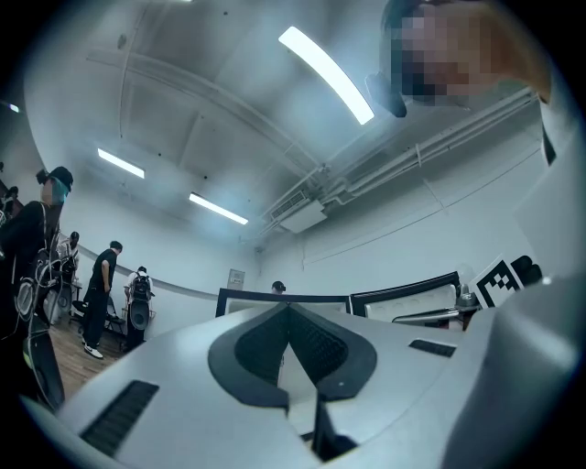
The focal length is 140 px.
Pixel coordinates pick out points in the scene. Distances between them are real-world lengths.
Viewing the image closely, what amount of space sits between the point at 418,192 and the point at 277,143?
253.9 cm

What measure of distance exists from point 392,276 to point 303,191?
6.537 feet

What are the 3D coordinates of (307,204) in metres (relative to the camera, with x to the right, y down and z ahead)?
(0.274, -0.558, 2.529)

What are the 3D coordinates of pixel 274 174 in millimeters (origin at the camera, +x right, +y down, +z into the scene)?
(-359, -1185, 2576)

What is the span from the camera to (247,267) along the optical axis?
4.194 m

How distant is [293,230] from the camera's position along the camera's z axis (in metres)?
3.204

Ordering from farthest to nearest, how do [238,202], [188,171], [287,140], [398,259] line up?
1. [238,202]
2. [188,171]
3. [287,140]
4. [398,259]

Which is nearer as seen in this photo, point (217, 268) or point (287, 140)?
point (287, 140)

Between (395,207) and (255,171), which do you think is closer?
(395,207)

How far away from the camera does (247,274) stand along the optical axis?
4.114 meters

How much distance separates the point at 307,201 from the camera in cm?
246.8

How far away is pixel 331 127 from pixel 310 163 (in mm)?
744

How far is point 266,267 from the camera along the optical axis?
4.152 metres

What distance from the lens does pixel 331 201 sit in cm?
270.2

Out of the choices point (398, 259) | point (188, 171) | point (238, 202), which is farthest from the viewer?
point (238, 202)

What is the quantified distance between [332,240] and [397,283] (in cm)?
145.0

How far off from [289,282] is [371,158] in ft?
10.471

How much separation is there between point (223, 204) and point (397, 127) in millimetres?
3955

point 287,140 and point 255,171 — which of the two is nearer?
point 287,140

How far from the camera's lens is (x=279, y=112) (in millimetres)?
1656

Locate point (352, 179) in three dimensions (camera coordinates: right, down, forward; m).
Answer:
(1.233, -1.134, 2.572)

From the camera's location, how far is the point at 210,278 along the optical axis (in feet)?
10.829

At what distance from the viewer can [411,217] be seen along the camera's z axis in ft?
5.912
